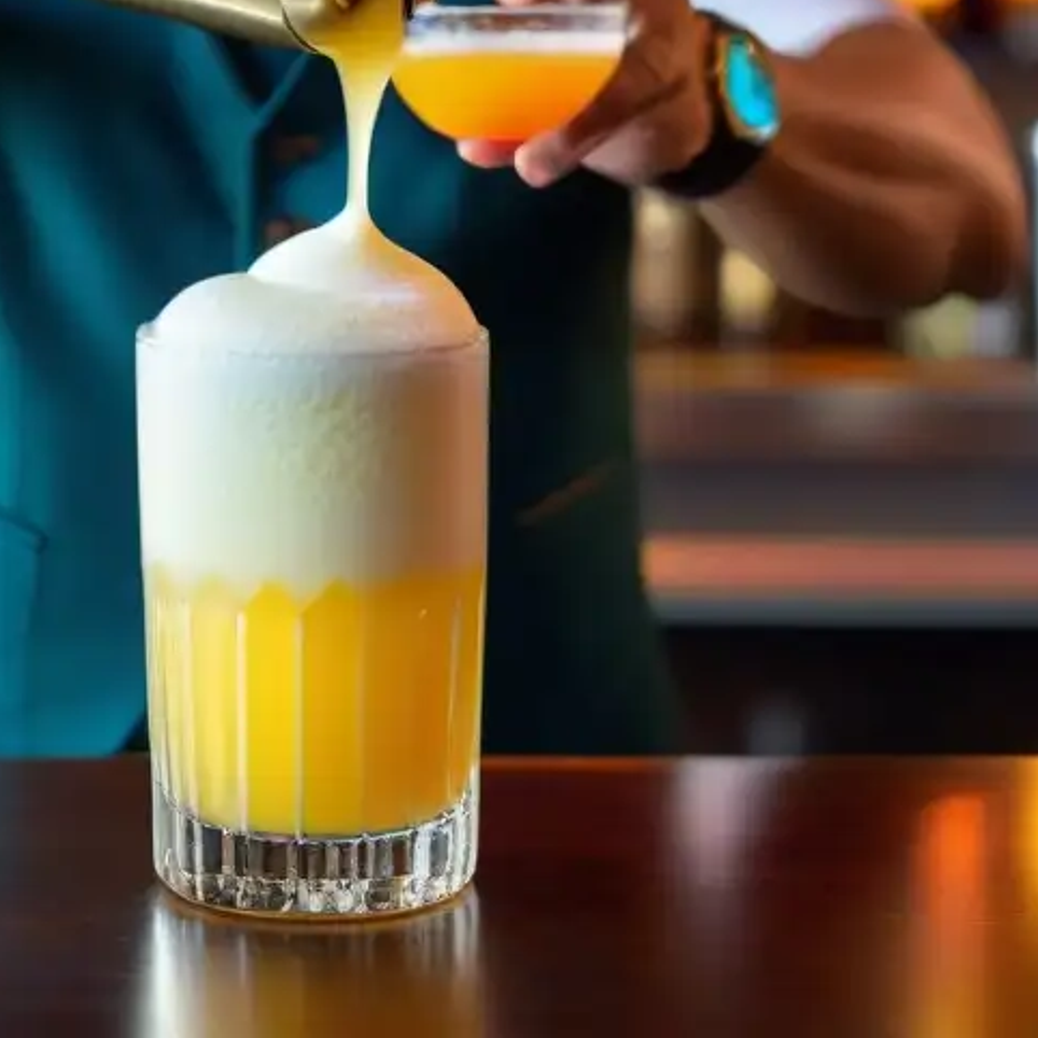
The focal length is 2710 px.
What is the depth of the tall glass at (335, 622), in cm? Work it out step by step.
Edge pixels: (316, 354), (316, 920)
Physical size ≈ 18.1 cm
Apparent size = 920 − 354 = 566 px
Distance from the camera = focal length × physical size ÷ apparent size = 2710 × 18.1 ÷ 566 = 86.7 cm
